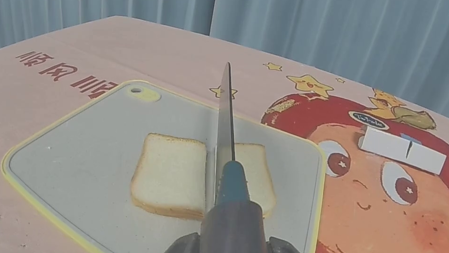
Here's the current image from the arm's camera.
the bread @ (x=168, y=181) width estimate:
0.053 metres.
